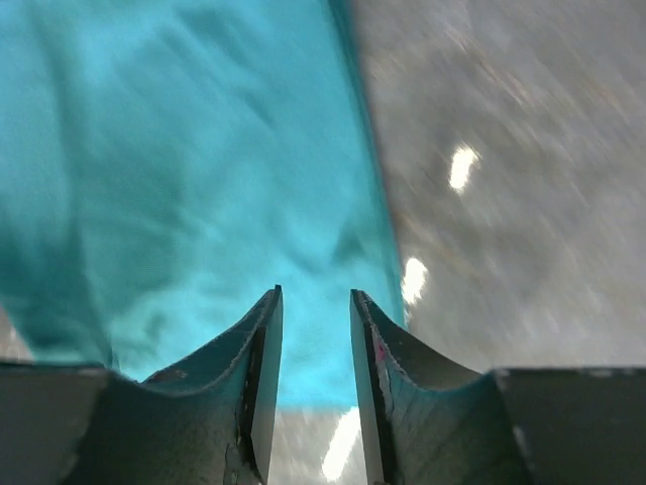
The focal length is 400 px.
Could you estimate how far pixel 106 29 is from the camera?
0.572ft

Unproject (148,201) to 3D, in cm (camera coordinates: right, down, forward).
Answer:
(-9.0, -2.2, 20.4)

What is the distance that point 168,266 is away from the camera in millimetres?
217

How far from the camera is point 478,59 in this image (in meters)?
0.147

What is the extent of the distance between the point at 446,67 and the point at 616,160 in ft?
0.244

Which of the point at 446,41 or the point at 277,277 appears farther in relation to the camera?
the point at 277,277

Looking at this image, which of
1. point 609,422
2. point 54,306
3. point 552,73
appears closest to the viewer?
point 609,422

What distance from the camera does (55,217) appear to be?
0.727 feet

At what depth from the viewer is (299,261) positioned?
0.649 feet

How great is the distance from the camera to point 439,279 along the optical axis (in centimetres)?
18.5

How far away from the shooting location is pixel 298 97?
167 mm

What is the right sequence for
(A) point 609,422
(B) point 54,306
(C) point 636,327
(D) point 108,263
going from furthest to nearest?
1. (B) point 54,306
2. (D) point 108,263
3. (C) point 636,327
4. (A) point 609,422

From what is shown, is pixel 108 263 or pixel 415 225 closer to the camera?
pixel 415 225

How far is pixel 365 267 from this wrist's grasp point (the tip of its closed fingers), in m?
0.049

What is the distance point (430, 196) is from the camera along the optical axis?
0.171 metres

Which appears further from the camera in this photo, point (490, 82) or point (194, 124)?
point (194, 124)

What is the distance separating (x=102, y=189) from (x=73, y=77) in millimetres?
55

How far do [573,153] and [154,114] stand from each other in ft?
0.596

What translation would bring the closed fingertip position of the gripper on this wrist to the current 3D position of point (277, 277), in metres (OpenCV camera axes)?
(-0.021, -0.003, 0.056)

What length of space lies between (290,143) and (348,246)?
0.178 feet

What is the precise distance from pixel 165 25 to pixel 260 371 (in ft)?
0.506

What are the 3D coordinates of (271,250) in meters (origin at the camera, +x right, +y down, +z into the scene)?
(-0.025, 0.003, 0.199)

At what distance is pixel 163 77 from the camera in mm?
177

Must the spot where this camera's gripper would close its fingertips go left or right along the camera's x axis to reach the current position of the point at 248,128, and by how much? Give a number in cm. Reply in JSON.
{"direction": "left", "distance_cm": 3.1}

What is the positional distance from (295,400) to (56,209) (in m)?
0.175

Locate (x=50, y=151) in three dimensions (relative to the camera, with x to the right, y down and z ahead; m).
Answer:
(-0.142, -0.049, 0.206)

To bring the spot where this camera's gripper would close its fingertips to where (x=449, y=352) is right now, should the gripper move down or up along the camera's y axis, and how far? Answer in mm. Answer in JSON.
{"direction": "down", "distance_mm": 34}
